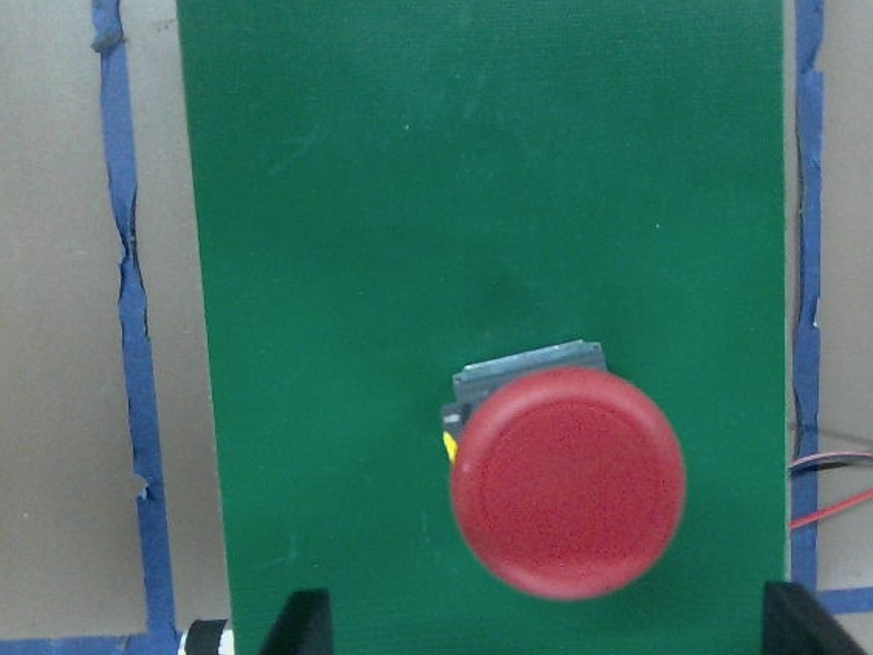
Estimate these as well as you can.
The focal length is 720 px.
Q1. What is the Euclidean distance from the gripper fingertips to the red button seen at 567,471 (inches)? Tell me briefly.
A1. The separation between the fingertips and the red button seen at 567,471 measures 1.5 in.

